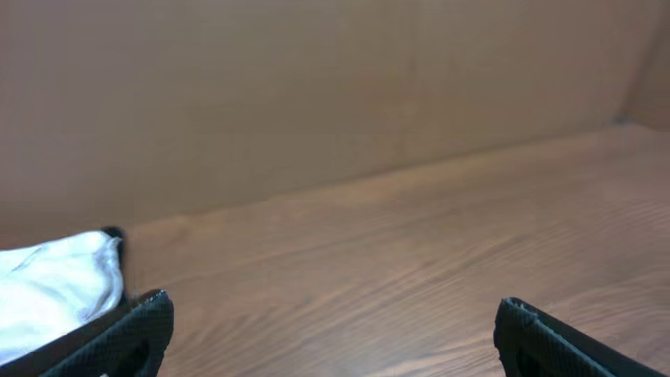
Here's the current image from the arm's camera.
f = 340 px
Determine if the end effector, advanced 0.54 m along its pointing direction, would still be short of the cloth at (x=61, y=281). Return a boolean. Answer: False
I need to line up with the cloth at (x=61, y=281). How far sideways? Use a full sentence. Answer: Centering the tool tip on the cloth at (x=61, y=281) calls for a sideways translation of 0.318 m left.
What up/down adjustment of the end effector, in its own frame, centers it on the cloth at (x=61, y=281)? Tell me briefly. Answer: Go 0.194 m down.
